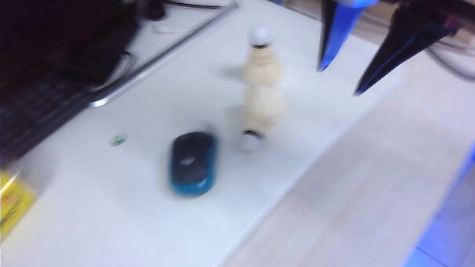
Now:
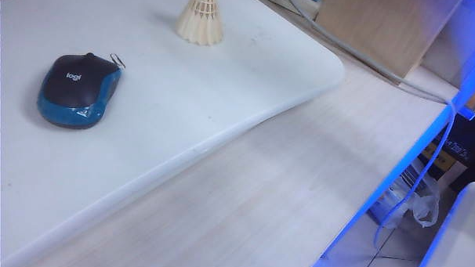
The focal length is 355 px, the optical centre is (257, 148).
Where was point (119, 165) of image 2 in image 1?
[234, 216]
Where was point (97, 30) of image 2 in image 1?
[187, 102]
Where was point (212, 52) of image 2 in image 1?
[278, 90]
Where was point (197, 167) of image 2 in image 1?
[290, 192]
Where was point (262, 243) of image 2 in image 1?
[357, 248]
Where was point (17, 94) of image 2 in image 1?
[153, 177]
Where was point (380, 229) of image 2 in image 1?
out of view
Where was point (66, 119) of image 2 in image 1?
[191, 192]
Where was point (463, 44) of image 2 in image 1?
out of view
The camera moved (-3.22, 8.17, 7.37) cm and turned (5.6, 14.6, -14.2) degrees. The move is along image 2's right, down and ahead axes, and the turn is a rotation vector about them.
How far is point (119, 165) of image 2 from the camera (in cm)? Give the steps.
Match in image 1: (234, 216)
Lens distortion: small
Without the rotation = (234, 216) rotated by (-5.6, -14.6, 14.2) degrees = (116, 237)
Parallax in y = 237 - 165 = 72 px
Pixels from centre = 237 - 148 = 89 px
Depth = (focal length · move down - pixels from centre · move ahead) / parallax = (355 · 8.17 - 89 · 7.37) / 72 = (2900.35 - 655.93) / 72 = 2244.42 / 72 = 31.2 cm
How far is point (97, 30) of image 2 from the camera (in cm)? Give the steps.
Match in image 1: (187, 102)
Lens distortion: small
Without the rotation = (187, 102) rotated by (-5.6, -14.6, 14.2) degrees = (99, 106)
Parallax in y = 106 - 30 = 76 px
Pixels from centre = 106 - 148 = -42 px
Depth = (focal length · move down - pixels from centre · move ahead) / parallax = (355 · 8.17 - (-42) · 7.37) / 76 = (2900.35 - (-309.54)) / 76 = 3209.89 / 76 = 42.2 cm
